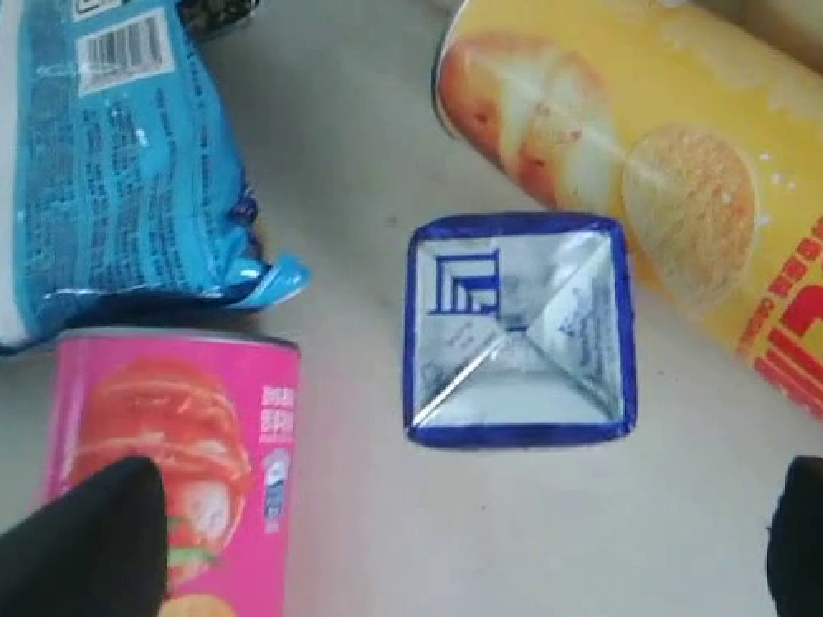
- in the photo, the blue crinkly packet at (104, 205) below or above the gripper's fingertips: Above.
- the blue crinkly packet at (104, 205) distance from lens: 23 cm.
